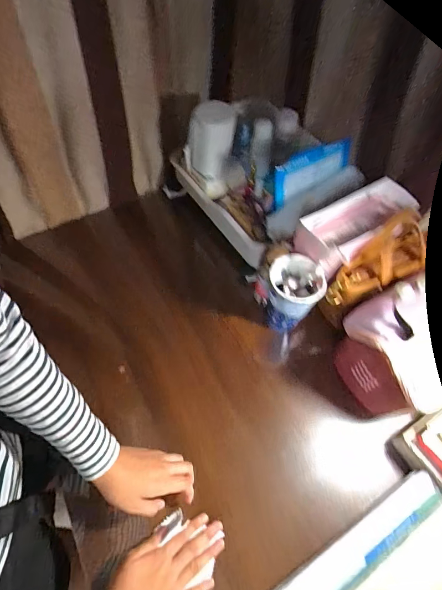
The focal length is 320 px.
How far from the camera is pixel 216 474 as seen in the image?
57.4 centimetres

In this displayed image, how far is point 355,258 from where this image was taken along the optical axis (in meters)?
0.53

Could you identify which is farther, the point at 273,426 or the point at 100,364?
the point at 100,364

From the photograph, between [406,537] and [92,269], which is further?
[92,269]

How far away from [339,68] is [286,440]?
667 mm

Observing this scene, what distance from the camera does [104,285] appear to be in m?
0.91

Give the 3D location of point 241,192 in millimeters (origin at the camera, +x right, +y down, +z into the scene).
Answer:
(46, -233, 726)

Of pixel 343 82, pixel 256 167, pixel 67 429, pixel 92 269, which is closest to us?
pixel 67 429

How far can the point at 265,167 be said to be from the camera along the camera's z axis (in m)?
0.68

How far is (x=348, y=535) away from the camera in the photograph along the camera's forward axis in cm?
43.7

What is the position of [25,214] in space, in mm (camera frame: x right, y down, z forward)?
(-464, -192, 757)

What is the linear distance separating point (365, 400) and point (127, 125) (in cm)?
81.6

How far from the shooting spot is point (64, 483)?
0.55 meters

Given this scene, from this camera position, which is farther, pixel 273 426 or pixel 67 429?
pixel 273 426

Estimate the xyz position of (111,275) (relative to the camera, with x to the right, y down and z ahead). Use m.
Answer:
(-0.314, -0.055, 0.913)

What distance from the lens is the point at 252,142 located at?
64.7 centimetres

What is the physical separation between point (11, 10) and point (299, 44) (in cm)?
49.0

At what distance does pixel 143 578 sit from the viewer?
1.366 ft

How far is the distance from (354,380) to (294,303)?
6.78 inches

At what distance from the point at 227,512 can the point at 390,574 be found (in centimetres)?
24.8

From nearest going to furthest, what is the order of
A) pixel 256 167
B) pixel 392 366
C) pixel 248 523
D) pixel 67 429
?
pixel 67 429 < pixel 392 366 < pixel 248 523 < pixel 256 167

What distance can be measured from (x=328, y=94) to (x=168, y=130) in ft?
1.30

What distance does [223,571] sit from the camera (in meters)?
0.47
